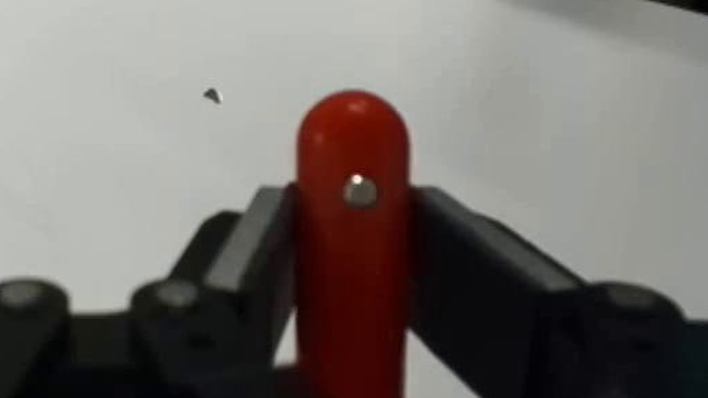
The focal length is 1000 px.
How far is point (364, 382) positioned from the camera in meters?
0.17

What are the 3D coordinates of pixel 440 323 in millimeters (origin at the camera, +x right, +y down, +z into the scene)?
(12, 19, 159)

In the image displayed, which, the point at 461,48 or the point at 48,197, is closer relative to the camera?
the point at 48,197

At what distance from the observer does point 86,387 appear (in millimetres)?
115

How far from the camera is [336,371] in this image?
0.545 ft

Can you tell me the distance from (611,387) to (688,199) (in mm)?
197

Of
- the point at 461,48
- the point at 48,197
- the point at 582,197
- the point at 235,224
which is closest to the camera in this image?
the point at 235,224

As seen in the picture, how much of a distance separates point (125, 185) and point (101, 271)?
0.091 ft

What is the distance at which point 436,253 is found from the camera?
0.515 ft

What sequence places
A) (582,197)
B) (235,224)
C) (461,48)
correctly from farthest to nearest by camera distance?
(461,48) > (582,197) > (235,224)

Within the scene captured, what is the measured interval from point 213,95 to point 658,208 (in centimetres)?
12.4

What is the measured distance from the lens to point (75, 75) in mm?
288

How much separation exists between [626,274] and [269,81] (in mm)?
109

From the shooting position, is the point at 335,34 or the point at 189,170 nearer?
the point at 189,170

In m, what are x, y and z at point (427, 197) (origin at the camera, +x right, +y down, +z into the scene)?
(0.011, 0.000, 0.161)

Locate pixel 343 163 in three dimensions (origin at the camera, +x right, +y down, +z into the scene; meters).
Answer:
(-0.002, -0.005, 0.155)

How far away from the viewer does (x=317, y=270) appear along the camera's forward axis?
161mm

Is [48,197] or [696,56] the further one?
[696,56]

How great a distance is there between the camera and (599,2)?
1.097ft

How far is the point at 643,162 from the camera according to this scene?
0.977 feet

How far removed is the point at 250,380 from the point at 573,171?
20.6 centimetres

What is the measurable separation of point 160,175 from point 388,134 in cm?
12.9

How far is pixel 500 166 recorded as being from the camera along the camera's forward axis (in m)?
0.29
